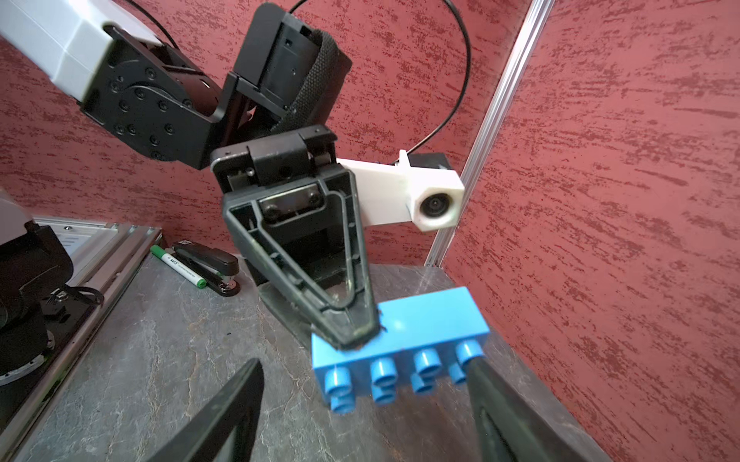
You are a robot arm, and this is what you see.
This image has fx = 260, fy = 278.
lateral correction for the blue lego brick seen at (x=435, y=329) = Right 2.5 centimeters.
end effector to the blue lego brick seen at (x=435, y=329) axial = 0.6 centimeters.
